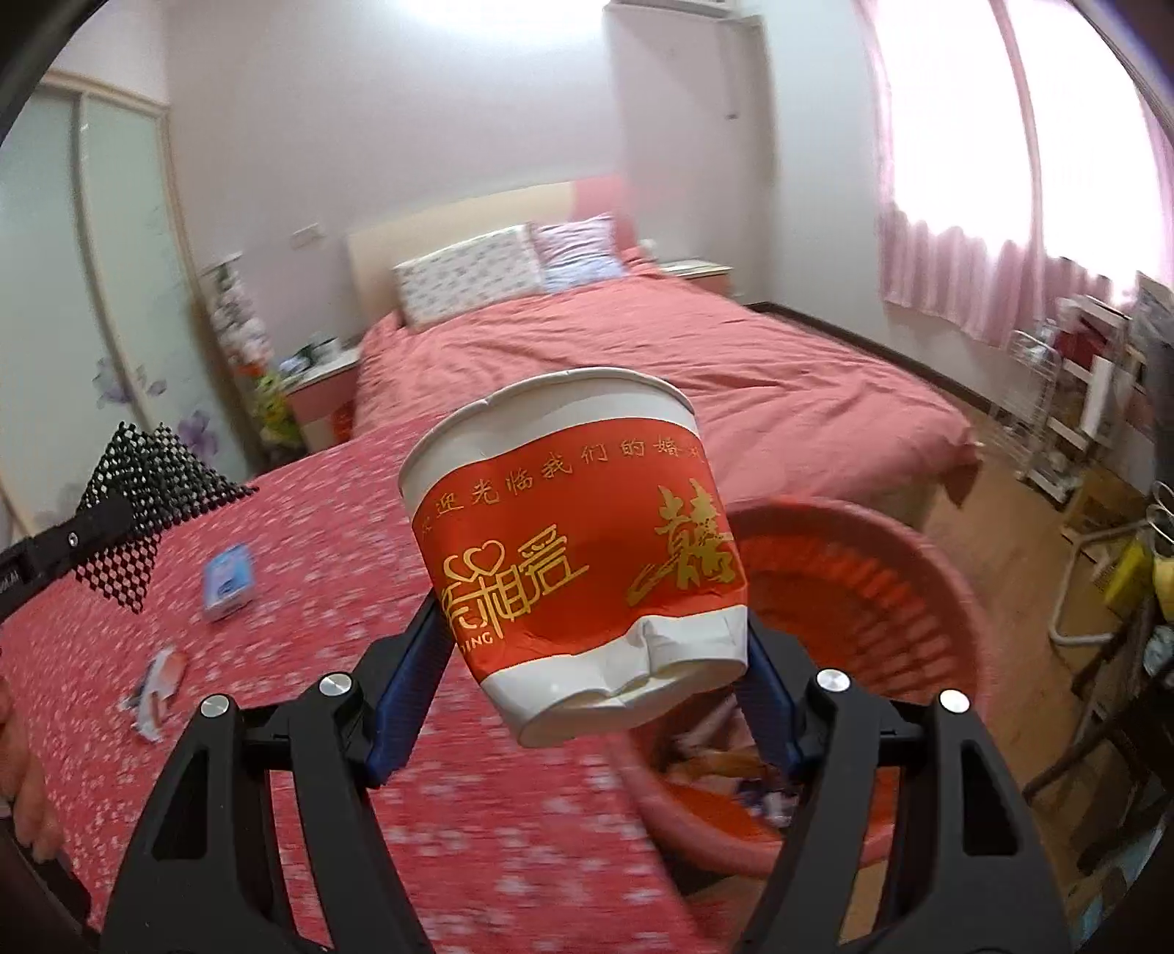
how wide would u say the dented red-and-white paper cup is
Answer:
approx. 64 millimeters
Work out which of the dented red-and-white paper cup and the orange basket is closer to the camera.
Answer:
the dented red-and-white paper cup
